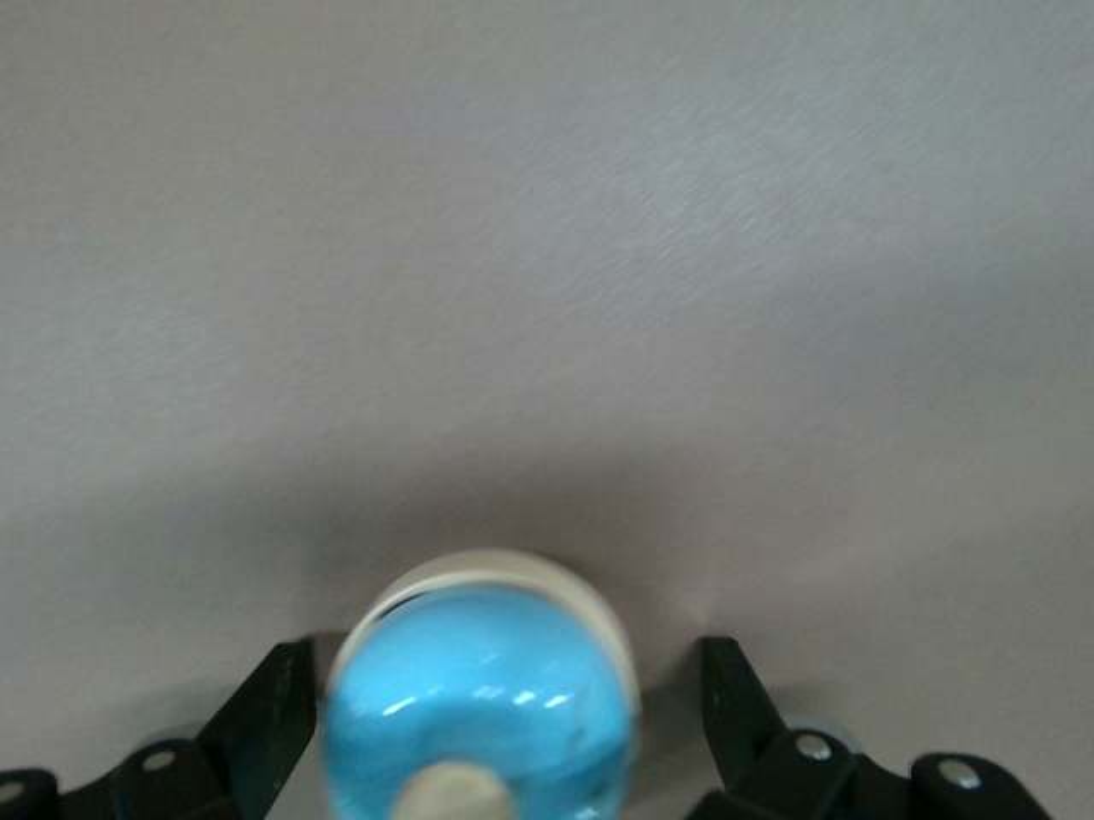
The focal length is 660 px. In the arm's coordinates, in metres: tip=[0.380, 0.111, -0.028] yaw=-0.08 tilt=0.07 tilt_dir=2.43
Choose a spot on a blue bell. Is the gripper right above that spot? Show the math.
Blue bell: pixel (481, 708)
Where the gripper would land: (507, 653)
Offset right in the picture ≈ 0.003 m
Offset up in the picture ≈ 0.015 m, ignoring height (the point only appears below the landing spot because of the viewpoint)
Picture right, in the arm's axes = (cos(yaw), sin(yaw)) = (cos(-0.08), sin(-0.08)) = (0.997, -0.080)
Picture up, in the arm's axes = (-sin(yaw), cos(yaw)) = (0.080, 0.997)
Move = offset right × picture right + offset up × picture up = 0.003 × (0.997, -0.080) + 0.015 × (0.080, 0.997) = (0.004, 0.015) m
Goal = tip + move = (0.380, 0.111) + (0.004, 0.015) = (0.384, 0.126) m
Length of the move = √(0.004² + 0.015²) = 0.016 m
Lined up (within 0.02 m)? 0.016 < 0.02, so yes
